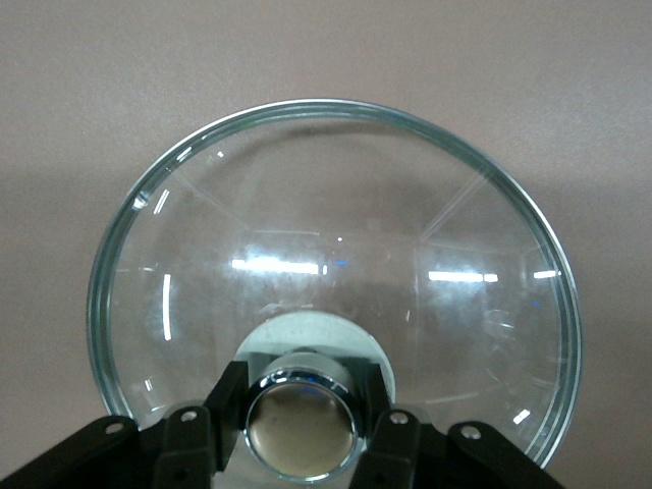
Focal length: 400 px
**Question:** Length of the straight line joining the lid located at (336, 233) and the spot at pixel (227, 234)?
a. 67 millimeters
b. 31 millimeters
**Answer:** a

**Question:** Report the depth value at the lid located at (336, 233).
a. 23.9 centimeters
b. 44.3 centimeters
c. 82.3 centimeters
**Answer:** a

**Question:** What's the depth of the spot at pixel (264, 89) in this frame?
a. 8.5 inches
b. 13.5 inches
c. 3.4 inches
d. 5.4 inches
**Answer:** a

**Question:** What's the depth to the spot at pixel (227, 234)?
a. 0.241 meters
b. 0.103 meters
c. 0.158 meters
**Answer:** a

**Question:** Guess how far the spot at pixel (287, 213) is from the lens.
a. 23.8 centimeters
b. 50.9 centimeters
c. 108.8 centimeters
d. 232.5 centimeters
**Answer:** a

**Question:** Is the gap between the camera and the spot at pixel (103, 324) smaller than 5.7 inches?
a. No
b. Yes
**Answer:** a

